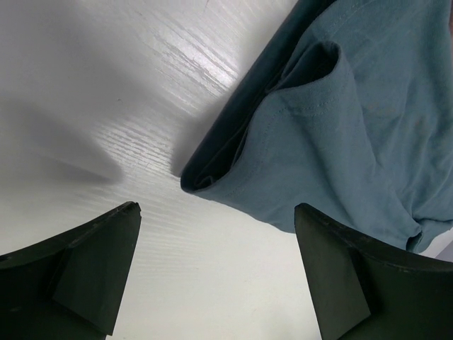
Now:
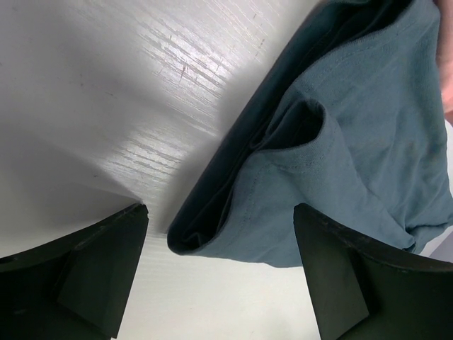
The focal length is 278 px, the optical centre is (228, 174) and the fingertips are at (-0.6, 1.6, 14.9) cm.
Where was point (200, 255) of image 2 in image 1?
[211, 197]
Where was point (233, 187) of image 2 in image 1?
[247, 129]
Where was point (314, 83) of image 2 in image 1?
[330, 29]
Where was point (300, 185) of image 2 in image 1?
[312, 132]
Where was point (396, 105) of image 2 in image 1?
[408, 71]
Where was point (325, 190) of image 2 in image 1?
[337, 141]
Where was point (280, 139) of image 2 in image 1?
[295, 81]
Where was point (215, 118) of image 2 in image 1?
[234, 58]
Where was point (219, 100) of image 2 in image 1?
[239, 41]
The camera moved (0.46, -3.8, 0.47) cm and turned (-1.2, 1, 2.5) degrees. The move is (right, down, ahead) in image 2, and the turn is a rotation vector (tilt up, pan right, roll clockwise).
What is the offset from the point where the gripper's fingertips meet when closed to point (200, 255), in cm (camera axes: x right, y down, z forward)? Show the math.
Match in image 1: (211, 197)
Lens distortion: small
With the camera's turn undone = (211, 197) rotated by (1.2, -1, -2.5) degrees = (207, 192)
Parallax in y = 192 − 255 = -63 px
Pixels from centre = 192 − 174 = 18 px
Depth = (focal length × move down − pixels from centre × move ahead) / parallax = (278 × (-3.8) − 18 × 0.47) / (-63) = (-1056.4 − 8.46) / (-63) = -1064.86 / (-63) = 16.9 cm
Right of the camera = (x − centre x) × depth / focal length = (200 − 228) × 16.9 / 278 = -1.7 cm
Down from the camera = (y − centre y) × depth / focal length = (255 − 174) × 16.9 / 278 = 4.9 cm
Offset = (right, down, depth) − fingertips = (-1.7, 4.9, 16.9) − (-0.6, 1.6, 14.9) = (-1.1, 3.3, 2.0) cm
If I closed now, would that point be between the fingertips? no
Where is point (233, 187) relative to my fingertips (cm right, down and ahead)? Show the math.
Match in image 1: (247, 129)
Lens distortion: small
With the camera's turn undone = (247, 129) rotated by (1.2, -1, -2.5) degrees = (240, 122)
Parallax in y = 122 − 187 = -65 px
Pixels from centre = 122 − 174 = -52 px
Depth = (focal length × move down − pixels from centre × move ahead) / parallax = (278 × (-3.8) − (-52) × 0.47) / (-65) = (-1056.4 − (-24.44)) / (-65) = -1031.96 / (-65) = 15.9 cm
Right of the camera = (x − centre x) × depth / focal length = (233 − 228) × 15.9 / 278 = 0.3 cm
Down from the camera = (y − centre y) × depth / focal length = (187 − 174) × 15.9 / 278 = 0.7 cm
Offset = (right, down, depth) − fingertips = (0.3, 0.7, 15.9) − (-0.6, 1.6, 14.9) = (0.9, -0.9, 1.0) cm
If I closed now, would that point be between the fingertips? maybe
